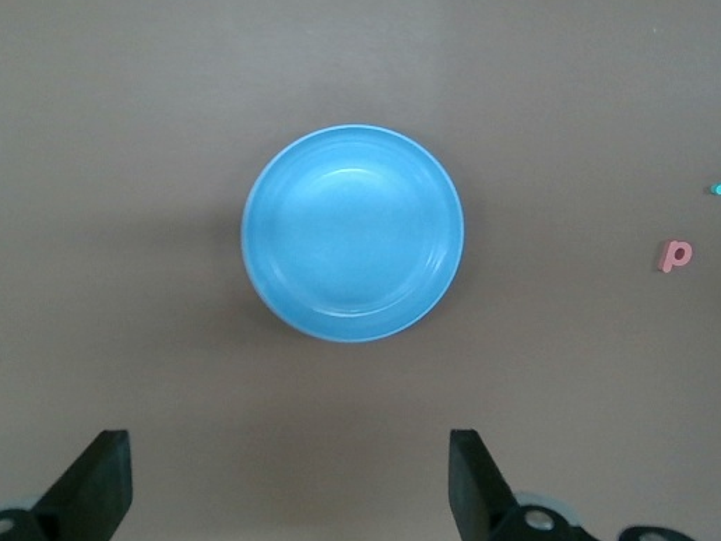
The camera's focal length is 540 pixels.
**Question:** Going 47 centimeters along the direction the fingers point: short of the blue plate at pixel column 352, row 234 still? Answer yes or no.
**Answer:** No.

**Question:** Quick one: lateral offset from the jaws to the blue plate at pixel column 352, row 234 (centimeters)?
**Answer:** Right by 3.5 centimeters.

